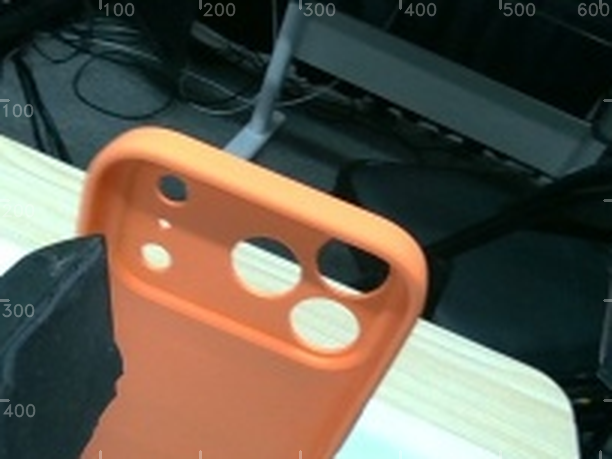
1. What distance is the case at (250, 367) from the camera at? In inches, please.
6.3
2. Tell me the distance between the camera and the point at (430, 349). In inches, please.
14.9
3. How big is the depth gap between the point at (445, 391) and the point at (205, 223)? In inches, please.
8.4
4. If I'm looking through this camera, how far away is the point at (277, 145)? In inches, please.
68.7
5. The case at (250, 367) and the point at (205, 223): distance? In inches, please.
1.6
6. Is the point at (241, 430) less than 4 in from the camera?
No
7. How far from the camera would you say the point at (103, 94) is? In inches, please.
64.6
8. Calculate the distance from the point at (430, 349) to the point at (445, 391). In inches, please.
1.1
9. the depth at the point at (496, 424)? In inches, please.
13.9
